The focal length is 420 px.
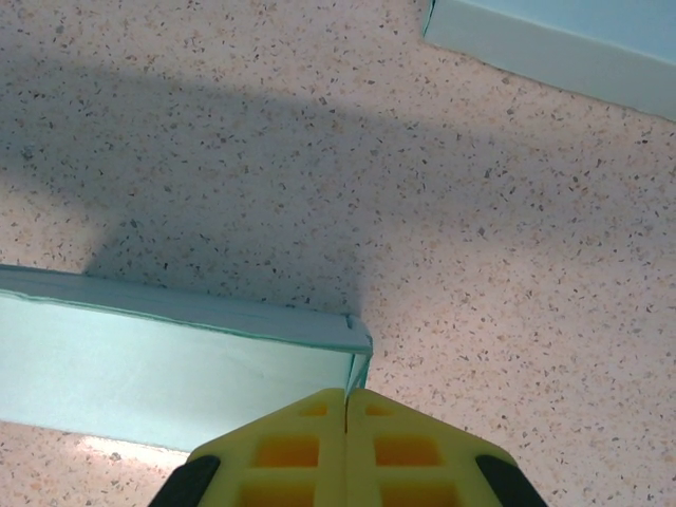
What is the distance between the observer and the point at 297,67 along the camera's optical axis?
0.746 feet

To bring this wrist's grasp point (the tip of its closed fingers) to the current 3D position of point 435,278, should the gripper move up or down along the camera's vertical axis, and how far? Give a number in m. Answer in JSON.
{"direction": "up", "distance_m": 0.024}

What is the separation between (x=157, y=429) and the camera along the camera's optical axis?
121 millimetres

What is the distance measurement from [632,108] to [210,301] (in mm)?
243

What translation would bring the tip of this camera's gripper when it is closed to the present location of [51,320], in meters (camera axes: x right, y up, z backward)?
(-0.085, 0.016, -0.026)

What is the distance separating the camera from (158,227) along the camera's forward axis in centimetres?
22.6

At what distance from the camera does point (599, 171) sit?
223mm

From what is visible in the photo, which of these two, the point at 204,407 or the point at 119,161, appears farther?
the point at 119,161

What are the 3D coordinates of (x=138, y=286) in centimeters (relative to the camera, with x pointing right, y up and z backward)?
(-10.4, -1.5, -21.2)

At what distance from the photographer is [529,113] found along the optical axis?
225 millimetres

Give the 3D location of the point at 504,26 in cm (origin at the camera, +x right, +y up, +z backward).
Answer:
(7.7, 10.8, -19.2)

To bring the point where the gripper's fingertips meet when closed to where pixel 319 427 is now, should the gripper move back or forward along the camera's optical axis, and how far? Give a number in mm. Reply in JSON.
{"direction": "back", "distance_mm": 20}

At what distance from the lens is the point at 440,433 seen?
6.9 centimetres

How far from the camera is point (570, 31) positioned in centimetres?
18.4

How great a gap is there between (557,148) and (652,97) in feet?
0.158

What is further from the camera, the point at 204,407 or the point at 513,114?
the point at 513,114

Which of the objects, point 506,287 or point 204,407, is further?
point 506,287

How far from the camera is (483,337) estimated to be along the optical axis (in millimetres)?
221

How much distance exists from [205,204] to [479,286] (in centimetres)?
15.5

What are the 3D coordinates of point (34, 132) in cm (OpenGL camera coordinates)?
(-17.1, 7.0, -22.9)

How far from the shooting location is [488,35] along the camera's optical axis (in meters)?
0.201

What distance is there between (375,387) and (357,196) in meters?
0.103

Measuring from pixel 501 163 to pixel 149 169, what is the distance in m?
0.193

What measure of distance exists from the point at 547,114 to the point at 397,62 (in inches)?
3.42

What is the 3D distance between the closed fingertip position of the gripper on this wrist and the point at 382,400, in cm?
1.4
